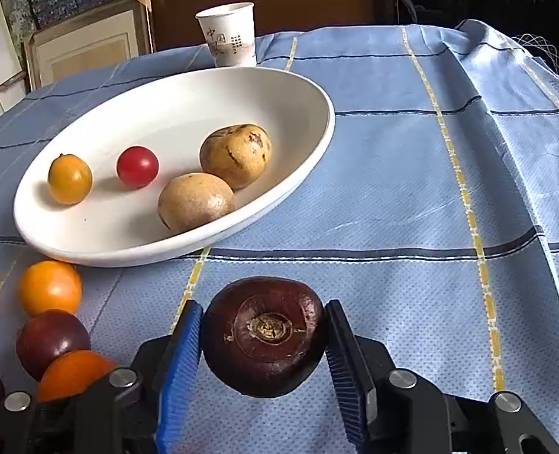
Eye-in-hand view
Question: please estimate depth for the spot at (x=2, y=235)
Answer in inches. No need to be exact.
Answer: Approximately 10 in.

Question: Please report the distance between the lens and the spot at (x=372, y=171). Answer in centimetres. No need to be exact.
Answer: Approximately 25 cm.

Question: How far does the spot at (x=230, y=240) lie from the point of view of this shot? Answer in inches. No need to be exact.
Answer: Approximately 9 in.

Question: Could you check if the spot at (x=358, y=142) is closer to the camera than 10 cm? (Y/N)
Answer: N.

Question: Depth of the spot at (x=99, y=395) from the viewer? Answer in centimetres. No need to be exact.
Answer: Approximately 7 cm.

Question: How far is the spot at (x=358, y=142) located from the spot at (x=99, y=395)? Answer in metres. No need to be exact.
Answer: Approximately 0.25 m.

